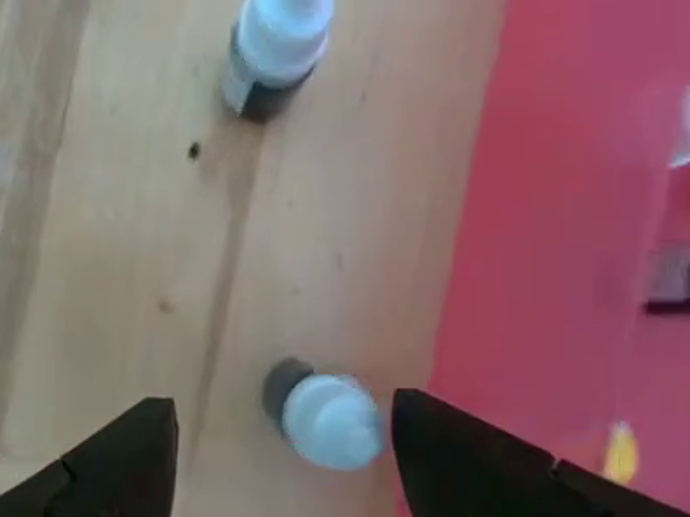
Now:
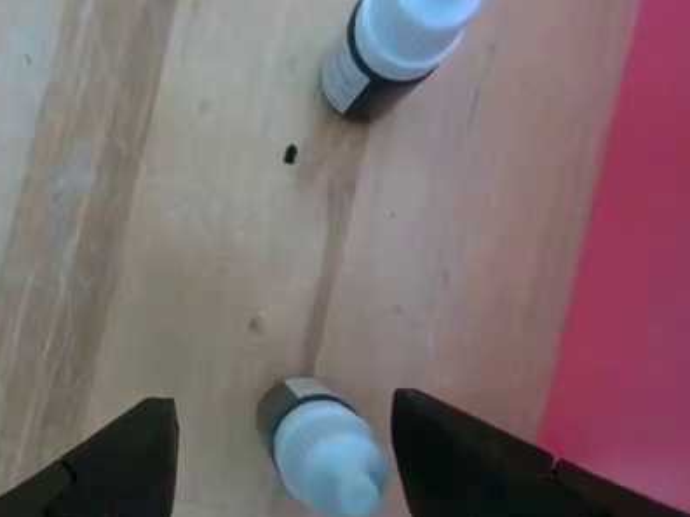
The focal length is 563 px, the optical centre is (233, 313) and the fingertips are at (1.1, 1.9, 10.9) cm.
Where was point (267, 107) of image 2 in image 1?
[172, 108]
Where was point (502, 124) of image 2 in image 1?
[385, 121]
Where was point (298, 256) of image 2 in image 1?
[204, 243]
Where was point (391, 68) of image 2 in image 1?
[268, 75]
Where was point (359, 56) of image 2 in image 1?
[244, 66]
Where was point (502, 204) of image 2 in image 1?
[387, 193]
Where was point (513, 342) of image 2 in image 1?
[402, 314]
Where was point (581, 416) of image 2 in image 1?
[457, 373]
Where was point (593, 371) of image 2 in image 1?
[466, 334]
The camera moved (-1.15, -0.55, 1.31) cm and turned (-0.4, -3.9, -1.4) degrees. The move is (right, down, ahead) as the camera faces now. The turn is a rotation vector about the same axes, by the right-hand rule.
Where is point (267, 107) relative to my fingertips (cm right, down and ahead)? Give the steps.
Same point in image 1: (172, 108)
Lens distortion: small
Without the rotation = (172, 108) rotated by (0.4, 3.9, 1.4) degrees = (215, 104)
Disparity in x = 215 - 267 = -52 px
Pixels from centre = 215 - 233 = -18 px
Depth = (focal length * move right - pixels from centre * move ahead) / disparity = (563 * (-1.15) - (-18) * 1.31) / (-52) = (-647.45 - (-23.58)) / (-52) = -623.87 / (-52) = 12.0 cm
Right of the camera = (x - centre x) * depth / focal length = (267 - 233) * 12.0 / 563 = 0.7 cm
Down from the camera = (y - centre y) * depth / focal length = (107 - 313) * 12.0 / 563 = -4.4 cm
From the fingertips = (right, down, depth) - fingertips = (0.7, -4.4, 12.0) - (1.1, 1.9, 10.9) = (-0.4, -6.3, 1.1) cm
Between the fingers? no
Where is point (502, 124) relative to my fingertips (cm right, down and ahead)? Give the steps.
Same point in image 1: (385, 121)
Lens distortion: small
Without the rotation = (385, 121) rotated by (0.4, 3.9, 1.4) degrees = (432, 117)
Disparity in x = 432 - 502 = -70 px
Pixels from centre = 432 - 233 = 199 px
Depth = (focal length * move right - pixels from centre * move ahead) / disparity = (563 * (-1.15) - 199 * 1.31) / (-70) = (-647.45 - 260.69) / (-70) = -908.14 / (-70) = 13.0 cm
Right of the camera = (x - centre x) * depth / focal length = (502 - 233) * 13.0 / 563 = 6.2 cm
Down from the camera = (y - centre y) * depth / focal length = (124 - 313) * 13.0 / 563 = -4.4 cm
From the fingertips = (right, down, depth) - fingertips = (6.2, -4.4, 13.0) - (1.1, 1.9, 10.9) = (5.1, -6.3, 2.1) cm
Between the fingers? no
